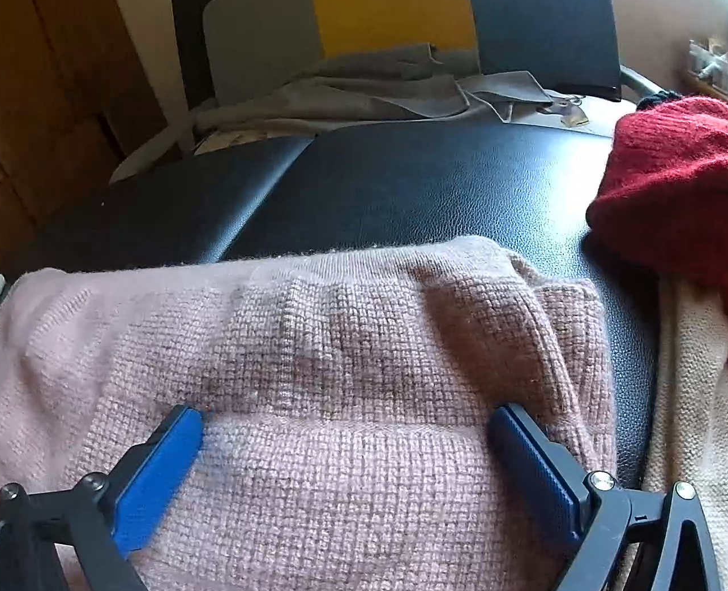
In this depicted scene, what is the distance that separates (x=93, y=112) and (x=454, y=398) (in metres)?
1.399

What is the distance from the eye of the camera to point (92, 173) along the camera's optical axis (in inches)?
34.72

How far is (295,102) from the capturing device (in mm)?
693

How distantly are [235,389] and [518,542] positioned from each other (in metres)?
0.120

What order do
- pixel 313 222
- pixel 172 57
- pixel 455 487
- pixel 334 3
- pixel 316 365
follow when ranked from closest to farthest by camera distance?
pixel 455 487 < pixel 316 365 < pixel 313 222 < pixel 334 3 < pixel 172 57

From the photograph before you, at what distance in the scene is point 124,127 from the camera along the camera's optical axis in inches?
38.37

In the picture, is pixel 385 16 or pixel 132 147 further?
pixel 132 147

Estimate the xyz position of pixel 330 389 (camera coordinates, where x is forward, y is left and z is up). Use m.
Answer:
(0.129, 0.012, -0.036)

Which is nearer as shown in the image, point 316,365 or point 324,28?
point 316,365

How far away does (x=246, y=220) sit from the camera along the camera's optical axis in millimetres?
309

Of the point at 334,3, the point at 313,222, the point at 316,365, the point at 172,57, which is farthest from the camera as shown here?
the point at 172,57

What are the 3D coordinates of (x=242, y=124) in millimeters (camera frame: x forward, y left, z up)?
(734, 289, 417)

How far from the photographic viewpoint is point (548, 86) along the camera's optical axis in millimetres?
679

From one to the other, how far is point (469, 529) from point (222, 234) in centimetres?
29.7

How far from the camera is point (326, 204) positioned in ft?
0.994

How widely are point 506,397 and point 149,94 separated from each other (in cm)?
156.6

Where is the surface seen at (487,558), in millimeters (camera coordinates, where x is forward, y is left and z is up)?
(84, -42, -85)

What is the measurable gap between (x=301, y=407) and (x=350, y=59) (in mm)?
855

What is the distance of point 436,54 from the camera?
2.237ft

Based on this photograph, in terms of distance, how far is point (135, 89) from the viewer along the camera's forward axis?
3.210ft

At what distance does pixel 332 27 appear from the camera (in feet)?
2.265

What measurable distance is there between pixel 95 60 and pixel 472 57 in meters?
1.282
